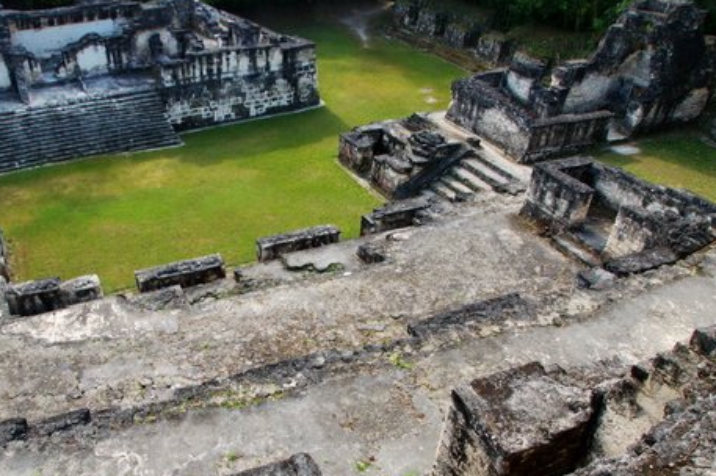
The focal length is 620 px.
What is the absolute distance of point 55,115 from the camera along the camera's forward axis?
1752cm

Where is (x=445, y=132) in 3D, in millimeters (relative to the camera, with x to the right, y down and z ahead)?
(2359, -2896, 18259)

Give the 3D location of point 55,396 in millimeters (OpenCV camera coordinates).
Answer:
(-4283, 2238, 8156)

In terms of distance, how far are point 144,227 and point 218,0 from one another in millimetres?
18231

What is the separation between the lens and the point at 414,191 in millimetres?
16102

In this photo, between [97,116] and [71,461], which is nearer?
[71,461]

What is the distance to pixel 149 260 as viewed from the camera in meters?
12.8

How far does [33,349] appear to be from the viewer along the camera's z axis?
9026 millimetres

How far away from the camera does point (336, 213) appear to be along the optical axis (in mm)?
15015

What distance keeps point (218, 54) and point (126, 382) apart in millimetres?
12844

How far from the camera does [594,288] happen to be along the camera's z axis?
10.3 metres

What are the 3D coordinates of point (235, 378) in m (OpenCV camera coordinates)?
(-1.56, 1.77, 7.57)

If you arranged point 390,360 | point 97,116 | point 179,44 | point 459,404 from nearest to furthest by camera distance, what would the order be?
point 459,404, point 390,360, point 97,116, point 179,44

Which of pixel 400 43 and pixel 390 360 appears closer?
pixel 390 360

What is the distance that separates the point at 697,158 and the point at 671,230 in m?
6.83

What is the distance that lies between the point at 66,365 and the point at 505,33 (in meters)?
22.2

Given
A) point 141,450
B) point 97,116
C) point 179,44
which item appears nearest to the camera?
point 141,450

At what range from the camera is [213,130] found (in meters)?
19.2

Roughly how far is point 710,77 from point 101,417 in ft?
60.2

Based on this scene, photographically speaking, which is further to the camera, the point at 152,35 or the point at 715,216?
the point at 152,35

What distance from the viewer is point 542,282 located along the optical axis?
464 inches

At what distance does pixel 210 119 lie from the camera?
763 inches

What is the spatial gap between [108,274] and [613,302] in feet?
30.4
